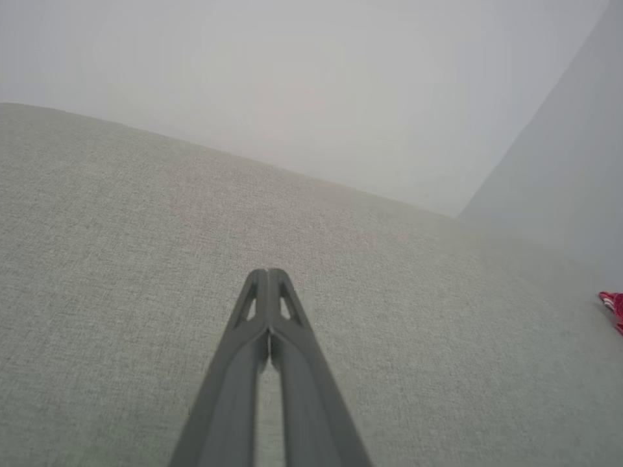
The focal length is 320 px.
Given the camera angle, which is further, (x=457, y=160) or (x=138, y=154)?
(x=457, y=160)

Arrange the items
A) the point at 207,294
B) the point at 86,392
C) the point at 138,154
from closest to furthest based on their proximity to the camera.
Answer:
1. the point at 86,392
2. the point at 207,294
3. the point at 138,154

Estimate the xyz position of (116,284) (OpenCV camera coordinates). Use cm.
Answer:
(-13.4, 3.5, 20.4)

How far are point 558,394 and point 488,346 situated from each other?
6.9cm

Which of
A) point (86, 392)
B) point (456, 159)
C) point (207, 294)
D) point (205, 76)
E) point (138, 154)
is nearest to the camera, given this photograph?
point (86, 392)

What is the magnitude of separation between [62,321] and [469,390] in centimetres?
29.1

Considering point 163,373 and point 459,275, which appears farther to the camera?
point 459,275

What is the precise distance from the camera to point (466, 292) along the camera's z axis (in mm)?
348

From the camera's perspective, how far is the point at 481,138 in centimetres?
73.1

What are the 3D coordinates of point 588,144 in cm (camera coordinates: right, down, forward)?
(62.4, -20.1, 77.1)

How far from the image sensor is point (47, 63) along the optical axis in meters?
0.509

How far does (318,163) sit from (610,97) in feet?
2.040

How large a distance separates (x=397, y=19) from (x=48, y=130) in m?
0.571

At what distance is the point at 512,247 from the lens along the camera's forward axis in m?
0.511

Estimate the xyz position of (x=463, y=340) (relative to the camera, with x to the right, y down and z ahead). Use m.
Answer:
(0.132, 0.094, 0.289)

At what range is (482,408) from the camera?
24.4 cm

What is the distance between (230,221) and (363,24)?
475 mm

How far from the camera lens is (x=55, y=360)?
0.156 meters

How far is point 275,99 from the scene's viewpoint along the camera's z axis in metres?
0.620

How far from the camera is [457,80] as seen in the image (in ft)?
2.144

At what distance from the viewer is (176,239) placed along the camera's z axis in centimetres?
25.7

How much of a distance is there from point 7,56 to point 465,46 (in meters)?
0.823

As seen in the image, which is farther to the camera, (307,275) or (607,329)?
(607,329)
